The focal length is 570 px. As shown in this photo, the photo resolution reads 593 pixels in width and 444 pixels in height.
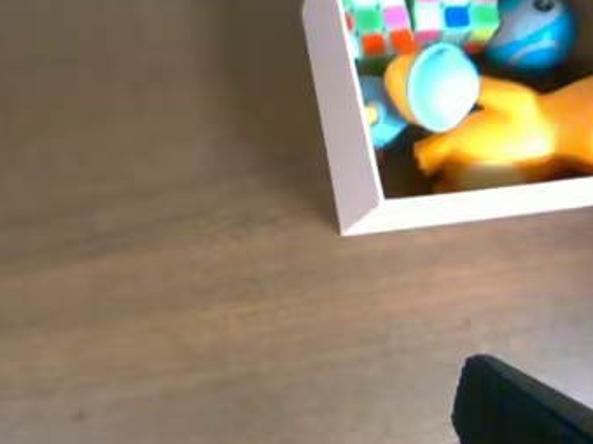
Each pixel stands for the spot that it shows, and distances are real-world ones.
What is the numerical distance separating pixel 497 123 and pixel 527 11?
0.093 m

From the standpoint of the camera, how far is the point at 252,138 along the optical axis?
43.4 cm

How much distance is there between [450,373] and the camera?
42.0 cm

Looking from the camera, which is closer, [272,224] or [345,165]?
[345,165]

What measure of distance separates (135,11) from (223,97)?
0.105 meters

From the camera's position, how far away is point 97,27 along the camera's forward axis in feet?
1.430

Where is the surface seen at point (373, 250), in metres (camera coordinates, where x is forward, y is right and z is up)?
(0.429, 0.053, -0.020)

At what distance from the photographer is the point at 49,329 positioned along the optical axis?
387 millimetres

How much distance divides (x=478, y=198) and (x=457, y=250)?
102 mm

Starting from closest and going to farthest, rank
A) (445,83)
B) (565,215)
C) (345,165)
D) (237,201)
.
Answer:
(445,83) → (345,165) → (237,201) → (565,215)

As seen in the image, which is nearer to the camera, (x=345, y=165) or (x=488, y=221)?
(x=345, y=165)

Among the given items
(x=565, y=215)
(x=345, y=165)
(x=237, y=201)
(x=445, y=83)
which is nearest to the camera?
(x=445, y=83)

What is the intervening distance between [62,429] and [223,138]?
238mm

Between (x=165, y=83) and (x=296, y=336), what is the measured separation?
0.217 meters

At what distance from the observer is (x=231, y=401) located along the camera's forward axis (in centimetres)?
39.6

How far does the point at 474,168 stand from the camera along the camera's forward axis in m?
0.381

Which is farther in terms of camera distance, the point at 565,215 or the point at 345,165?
the point at 565,215

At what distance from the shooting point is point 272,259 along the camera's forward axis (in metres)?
0.418

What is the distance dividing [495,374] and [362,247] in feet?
1.103

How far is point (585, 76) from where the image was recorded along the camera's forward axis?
0.432 m

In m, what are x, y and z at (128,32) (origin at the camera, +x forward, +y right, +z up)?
(0.438, -0.136, 0.154)

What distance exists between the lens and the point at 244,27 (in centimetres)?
45.2

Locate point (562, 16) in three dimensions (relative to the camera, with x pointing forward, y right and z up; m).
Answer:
(0.412, 0.177, 0.140)
